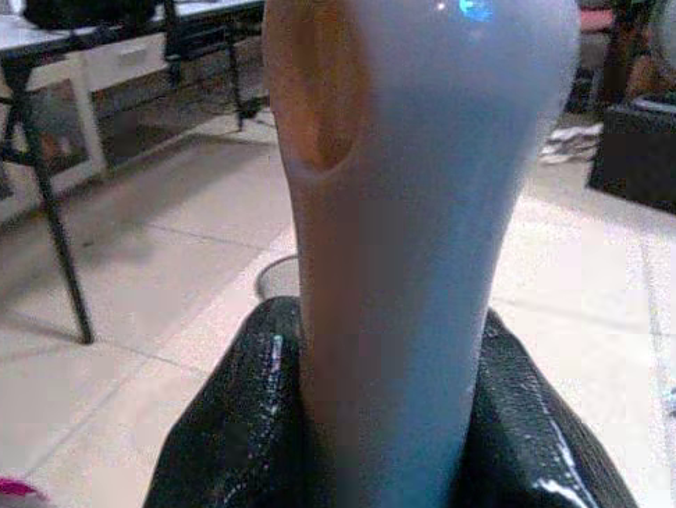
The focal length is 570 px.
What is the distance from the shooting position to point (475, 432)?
6.6 centimetres

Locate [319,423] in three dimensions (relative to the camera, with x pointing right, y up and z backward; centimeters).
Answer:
(-0.2, -1.9, -6.2)

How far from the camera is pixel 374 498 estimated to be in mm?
62

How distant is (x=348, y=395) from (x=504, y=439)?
0.018 meters

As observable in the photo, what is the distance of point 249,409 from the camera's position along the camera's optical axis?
6.1 centimetres

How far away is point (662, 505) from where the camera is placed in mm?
964

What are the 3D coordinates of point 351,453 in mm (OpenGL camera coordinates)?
(1, -21, -61)

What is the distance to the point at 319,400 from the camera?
62 mm

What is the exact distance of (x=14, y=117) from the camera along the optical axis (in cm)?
107.3

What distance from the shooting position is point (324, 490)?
6.3 cm

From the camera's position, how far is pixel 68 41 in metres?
1.048

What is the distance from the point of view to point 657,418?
112.6cm

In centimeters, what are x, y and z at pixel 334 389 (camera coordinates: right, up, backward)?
(0.0, -1.4, -6.1)
